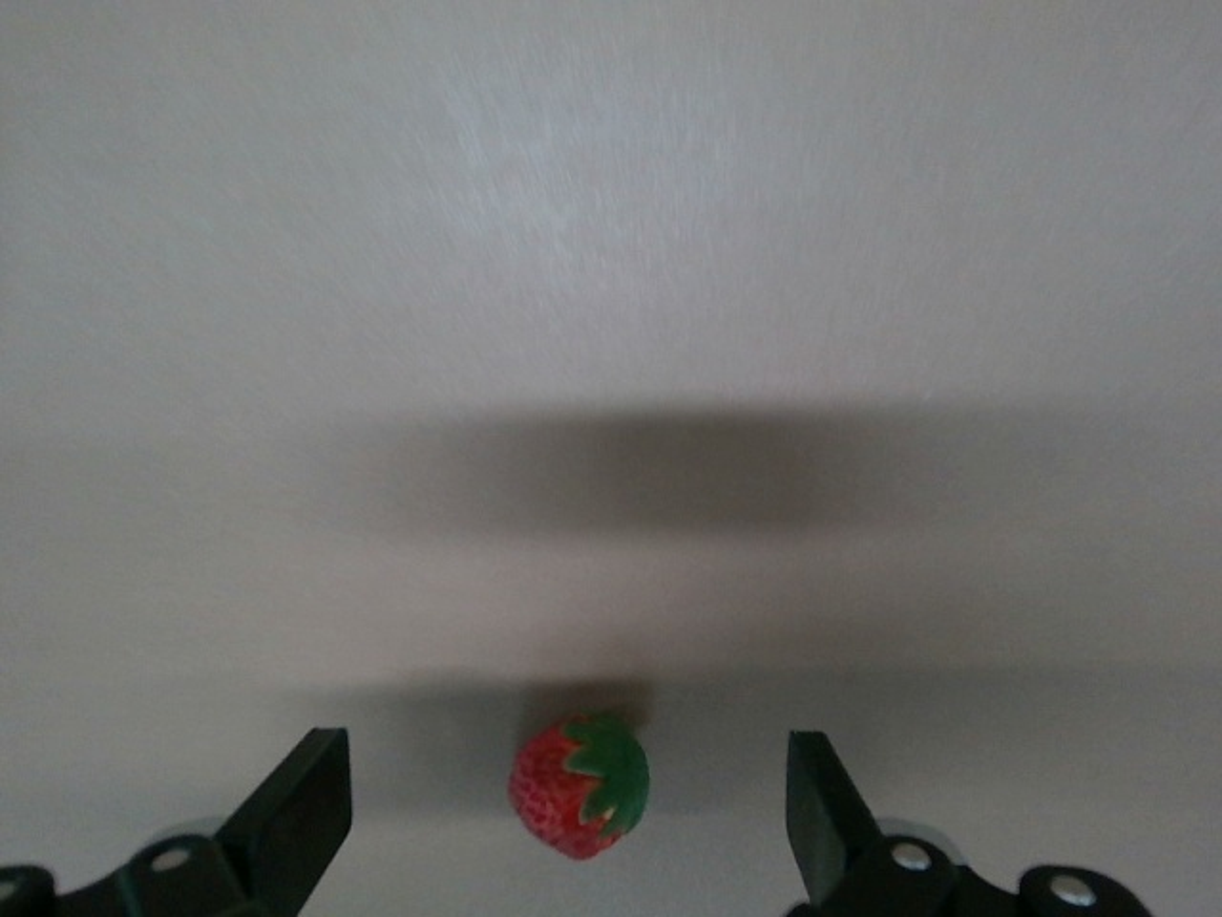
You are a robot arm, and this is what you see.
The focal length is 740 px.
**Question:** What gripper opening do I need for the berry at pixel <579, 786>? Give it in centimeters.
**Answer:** 3.2 cm

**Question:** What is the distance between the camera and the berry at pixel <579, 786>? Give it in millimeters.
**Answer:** 163 mm

